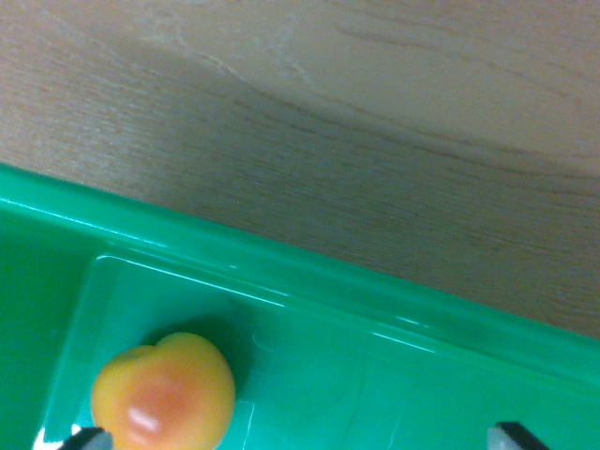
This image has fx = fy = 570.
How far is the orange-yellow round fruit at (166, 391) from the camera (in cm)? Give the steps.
True size ≈ 6.0 cm
Edges: (93, 391), (233, 391)
Apparent size = 233 - 93 = 140 px
Depth = focal length * true size / apparent size = 570 * 6.0 / 140 = 24.4 cm
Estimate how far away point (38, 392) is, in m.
0.285
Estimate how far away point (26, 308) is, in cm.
25.9
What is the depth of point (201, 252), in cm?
16.4
